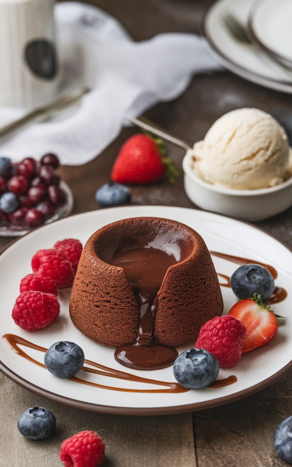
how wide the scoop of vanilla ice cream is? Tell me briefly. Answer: Looks like 5.1 centimetres.
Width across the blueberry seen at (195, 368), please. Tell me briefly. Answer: Around 1.8 centimetres, I'd say.
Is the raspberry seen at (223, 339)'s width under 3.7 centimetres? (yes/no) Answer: Yes.
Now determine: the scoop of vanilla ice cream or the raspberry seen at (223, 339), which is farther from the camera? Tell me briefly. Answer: Farther: the scoop of vanilla ice cream
